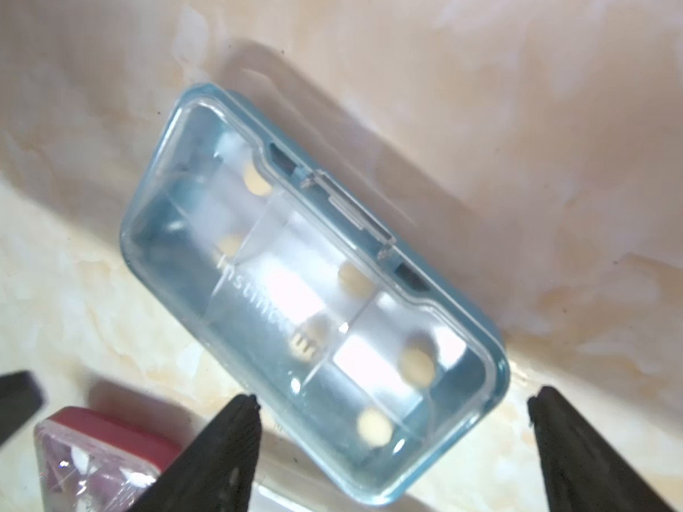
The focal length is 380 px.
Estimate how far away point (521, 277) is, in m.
0.110
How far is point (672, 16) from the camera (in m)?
0.090
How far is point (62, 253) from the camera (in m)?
0.162
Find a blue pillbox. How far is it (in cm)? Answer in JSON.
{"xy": [312, 293], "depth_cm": 13.1}
